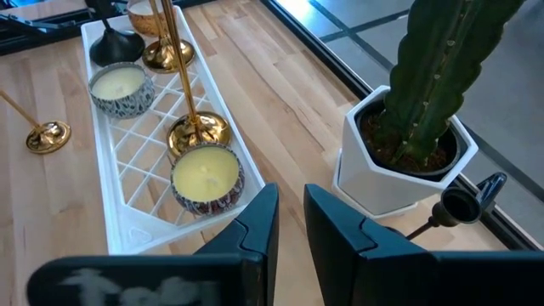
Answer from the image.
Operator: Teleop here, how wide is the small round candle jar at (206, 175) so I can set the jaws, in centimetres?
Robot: 6.1 cm
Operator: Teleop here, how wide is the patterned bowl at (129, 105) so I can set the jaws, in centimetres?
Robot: 5.9 cm
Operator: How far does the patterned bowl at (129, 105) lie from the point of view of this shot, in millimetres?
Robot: 282 mm
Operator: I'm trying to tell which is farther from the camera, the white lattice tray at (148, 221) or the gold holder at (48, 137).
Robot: The gold holder
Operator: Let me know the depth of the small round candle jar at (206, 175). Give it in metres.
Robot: 0.232 m
